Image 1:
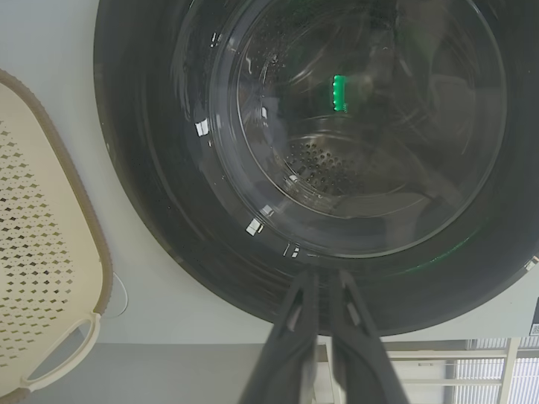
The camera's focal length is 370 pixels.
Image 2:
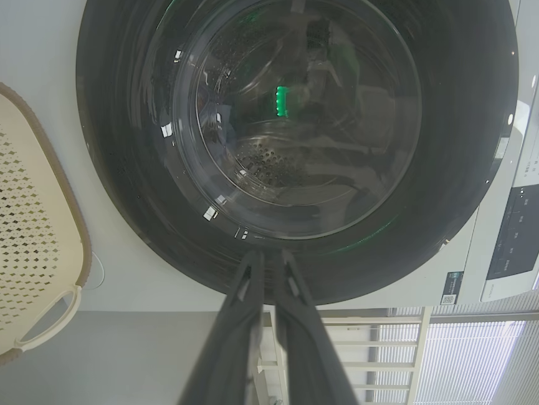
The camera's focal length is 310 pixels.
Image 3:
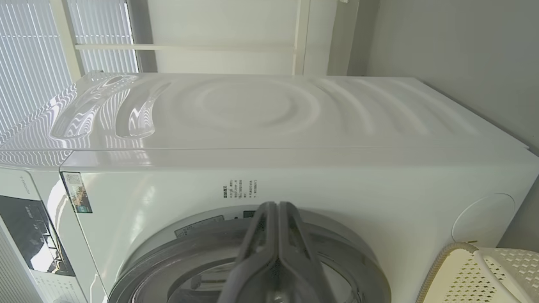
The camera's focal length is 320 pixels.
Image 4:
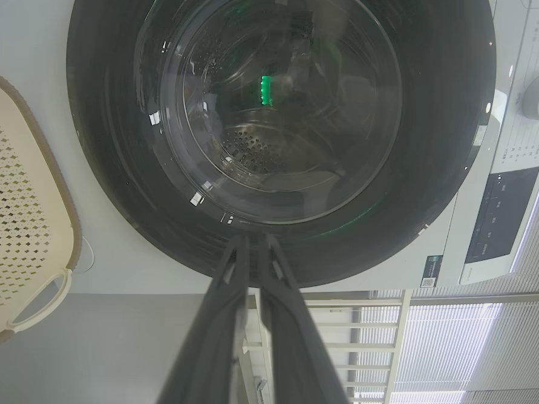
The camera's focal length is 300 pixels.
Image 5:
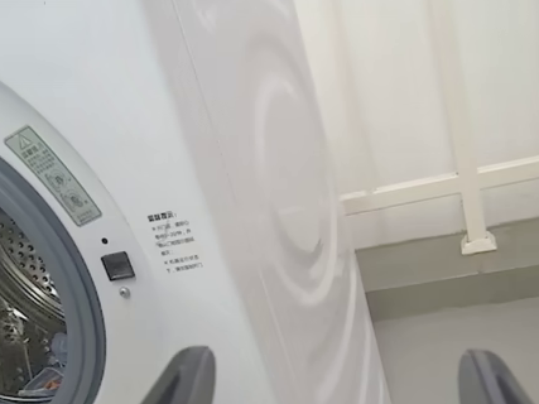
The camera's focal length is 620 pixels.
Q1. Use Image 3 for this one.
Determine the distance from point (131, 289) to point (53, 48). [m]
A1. 1.450 m

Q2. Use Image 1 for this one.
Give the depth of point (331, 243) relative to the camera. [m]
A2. 0.449 m

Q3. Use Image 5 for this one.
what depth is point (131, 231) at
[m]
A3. 0.514 m

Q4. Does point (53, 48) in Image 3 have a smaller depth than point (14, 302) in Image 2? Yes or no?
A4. No

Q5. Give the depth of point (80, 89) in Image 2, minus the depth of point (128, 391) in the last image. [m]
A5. -0.175 m

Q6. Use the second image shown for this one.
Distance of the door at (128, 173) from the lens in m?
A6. 0.403 m

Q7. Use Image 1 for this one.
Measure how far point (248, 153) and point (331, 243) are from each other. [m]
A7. 0.148 m

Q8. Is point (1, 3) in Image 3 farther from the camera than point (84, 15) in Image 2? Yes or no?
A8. Yes

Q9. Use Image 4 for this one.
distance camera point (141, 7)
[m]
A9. 0.344 m

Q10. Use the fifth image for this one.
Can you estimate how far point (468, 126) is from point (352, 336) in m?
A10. 0.789 m

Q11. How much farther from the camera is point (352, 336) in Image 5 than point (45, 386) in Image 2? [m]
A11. 0.292 m

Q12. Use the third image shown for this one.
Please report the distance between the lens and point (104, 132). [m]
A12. 0.519 m

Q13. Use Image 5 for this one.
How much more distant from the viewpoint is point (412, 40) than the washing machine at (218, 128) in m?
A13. 1.012 m

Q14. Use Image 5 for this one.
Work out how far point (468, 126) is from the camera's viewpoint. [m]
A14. 1.454 m

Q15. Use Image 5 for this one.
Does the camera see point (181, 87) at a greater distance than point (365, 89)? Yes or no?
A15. No

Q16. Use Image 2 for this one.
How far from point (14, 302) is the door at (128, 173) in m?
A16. 0.229 m

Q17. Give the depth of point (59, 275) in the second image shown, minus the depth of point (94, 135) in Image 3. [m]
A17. -0.072 m

